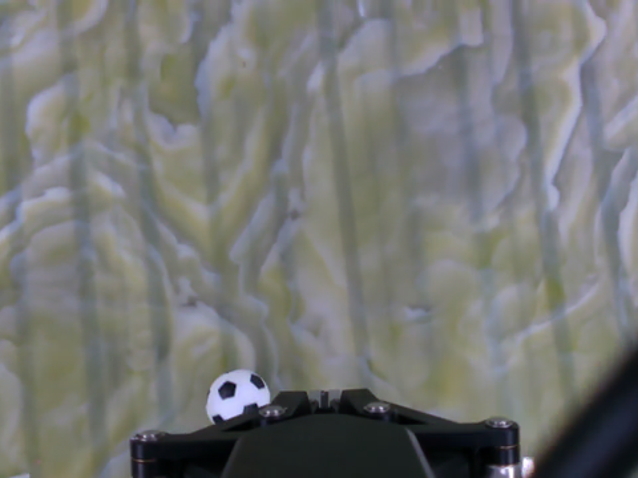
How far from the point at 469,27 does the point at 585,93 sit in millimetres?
83

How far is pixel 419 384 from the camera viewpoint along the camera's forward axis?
14.04 inches

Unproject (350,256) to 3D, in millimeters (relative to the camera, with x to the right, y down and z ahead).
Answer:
(19, 11, 364)

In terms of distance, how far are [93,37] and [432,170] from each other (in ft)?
0.74

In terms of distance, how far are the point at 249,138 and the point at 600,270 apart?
229 millimetres

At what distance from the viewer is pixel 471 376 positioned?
35.7cm

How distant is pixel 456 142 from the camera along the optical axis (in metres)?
0.37

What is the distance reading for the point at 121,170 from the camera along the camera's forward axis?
371mm

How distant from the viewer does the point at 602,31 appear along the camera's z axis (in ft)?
1.24

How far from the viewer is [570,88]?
375 millimetres

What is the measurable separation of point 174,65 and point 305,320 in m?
0.18

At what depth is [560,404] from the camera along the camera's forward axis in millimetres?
356

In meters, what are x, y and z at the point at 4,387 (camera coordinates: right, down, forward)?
(-0.186, 0.088, 0.358)

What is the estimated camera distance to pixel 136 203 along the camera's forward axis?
14.52 inches

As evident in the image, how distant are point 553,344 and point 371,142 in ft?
0.54

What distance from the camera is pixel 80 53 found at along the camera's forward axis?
0.38 meters

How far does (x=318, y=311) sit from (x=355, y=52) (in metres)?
0.16

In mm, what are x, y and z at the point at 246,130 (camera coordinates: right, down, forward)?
(-45, -67, 372)
